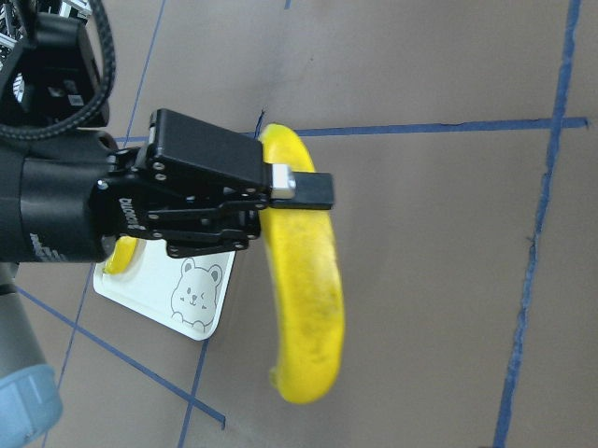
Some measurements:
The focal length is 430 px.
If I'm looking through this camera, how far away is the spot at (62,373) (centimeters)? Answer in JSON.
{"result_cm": 87.1}
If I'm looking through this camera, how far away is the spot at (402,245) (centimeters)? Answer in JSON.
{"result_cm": 46.5}
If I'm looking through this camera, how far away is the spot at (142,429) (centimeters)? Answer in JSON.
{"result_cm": 67.4}
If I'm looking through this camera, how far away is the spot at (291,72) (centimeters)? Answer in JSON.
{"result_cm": 63.7}
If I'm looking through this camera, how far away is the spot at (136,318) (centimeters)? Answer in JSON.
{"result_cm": 74.7}
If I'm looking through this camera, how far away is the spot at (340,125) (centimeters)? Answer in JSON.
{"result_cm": 55.6}
